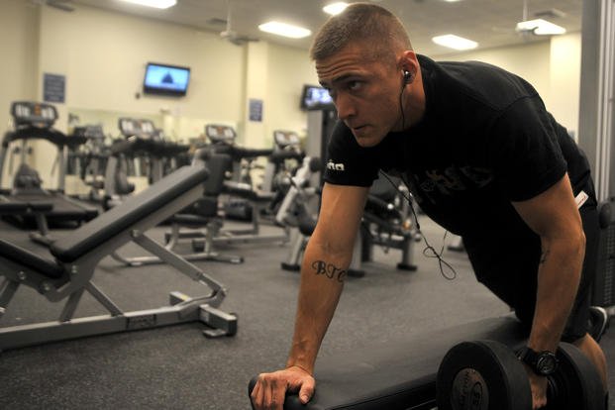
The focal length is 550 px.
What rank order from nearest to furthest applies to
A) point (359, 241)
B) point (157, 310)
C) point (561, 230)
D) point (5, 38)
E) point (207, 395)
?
point (561, 230) < point (207, 395) < point (157, 310) < point (359, 241) < point (5, 38)

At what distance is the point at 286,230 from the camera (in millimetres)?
5098

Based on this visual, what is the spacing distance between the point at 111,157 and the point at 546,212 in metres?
5.23

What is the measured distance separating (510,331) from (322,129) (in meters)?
2.76

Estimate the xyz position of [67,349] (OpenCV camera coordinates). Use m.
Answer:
(-0.94, 0.57, 2.16)

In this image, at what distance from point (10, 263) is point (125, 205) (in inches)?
21.6

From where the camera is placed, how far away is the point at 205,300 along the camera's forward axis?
2.61m

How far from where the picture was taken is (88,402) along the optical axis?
1.67 meters

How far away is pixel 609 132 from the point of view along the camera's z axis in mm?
2725

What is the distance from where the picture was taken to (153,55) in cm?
870

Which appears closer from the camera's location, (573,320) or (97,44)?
(573,320)

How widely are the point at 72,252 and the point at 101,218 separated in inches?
10.9

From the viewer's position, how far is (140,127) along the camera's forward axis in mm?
7184

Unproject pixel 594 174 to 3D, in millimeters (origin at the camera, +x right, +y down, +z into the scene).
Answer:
(1419, -149, 2717)

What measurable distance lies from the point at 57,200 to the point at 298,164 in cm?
253

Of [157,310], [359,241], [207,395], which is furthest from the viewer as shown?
[359,241]

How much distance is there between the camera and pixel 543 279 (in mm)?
1041

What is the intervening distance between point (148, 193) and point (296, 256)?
165 centimetres

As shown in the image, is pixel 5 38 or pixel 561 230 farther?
pixel 5 38

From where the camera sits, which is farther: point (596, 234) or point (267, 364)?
point (267, 364)

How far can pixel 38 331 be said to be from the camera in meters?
2.15

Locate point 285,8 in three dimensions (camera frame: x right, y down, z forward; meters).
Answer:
(-0.30, -2.67, 7.46)

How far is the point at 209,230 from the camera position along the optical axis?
4.28 m
